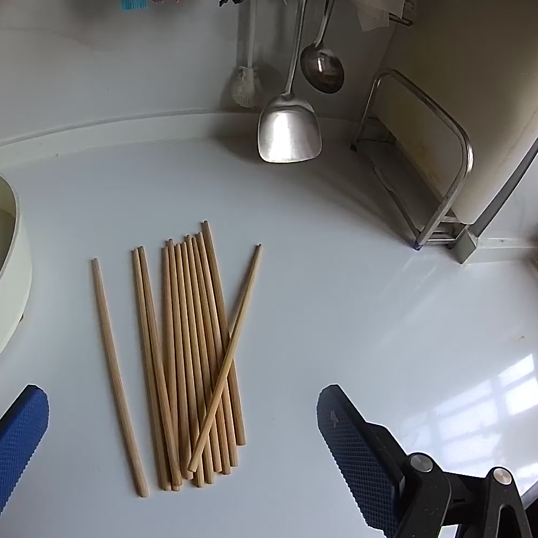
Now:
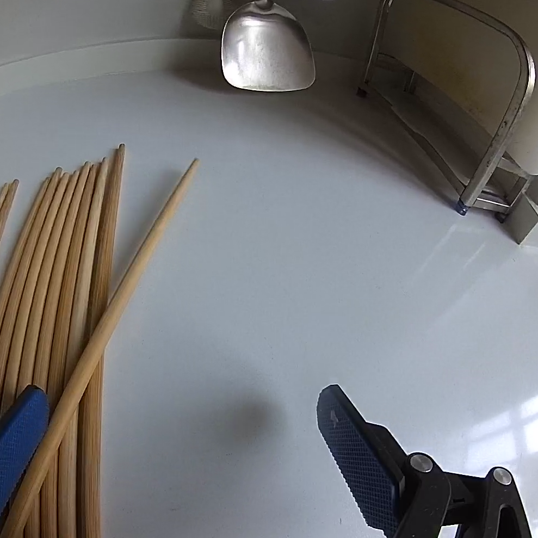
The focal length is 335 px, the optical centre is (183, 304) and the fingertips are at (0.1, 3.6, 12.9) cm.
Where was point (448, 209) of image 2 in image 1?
[408, 247]
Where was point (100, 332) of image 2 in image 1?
[229, 351]
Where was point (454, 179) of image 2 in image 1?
[413, 226]
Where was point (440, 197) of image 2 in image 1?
[402, 238]
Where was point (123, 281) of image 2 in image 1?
[235, 319]
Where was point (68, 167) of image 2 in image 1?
[176, 239]
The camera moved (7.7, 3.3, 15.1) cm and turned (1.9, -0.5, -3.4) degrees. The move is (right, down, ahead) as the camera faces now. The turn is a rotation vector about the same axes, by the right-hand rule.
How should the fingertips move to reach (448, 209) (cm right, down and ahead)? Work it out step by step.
In image 1: (408, 247)
Lens distortion: too large to triangulate
Depth by eye ~ 19.8 cm
Right of the camera ~ 21.3 cm
Down from the camera ~ -7.6 cm
Offset = (right, down, depth) - fingertips = (21.3, -7.6, 19.8) - (0.1, 3.6, 12.9) = (21.2, -11.2, 6.9) cm
Would the fingertips close on that exact spot? no
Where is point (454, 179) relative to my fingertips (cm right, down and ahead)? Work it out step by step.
In image 1: (413, 226)
Lens distortion: too large to triangulate
Depth by eye ~ 19.3 cm
Right of the camera ~ 22.3 cm
Down from the camera ~ -10.3 cm
Offset = (right, down, depth) - fingertips = (22.3, -10.3, 19.3) - (0.1, 3.6, 12.9) = (22.2, -13.9, 6.4) cm
Would the fingertips close on that exact spot? no
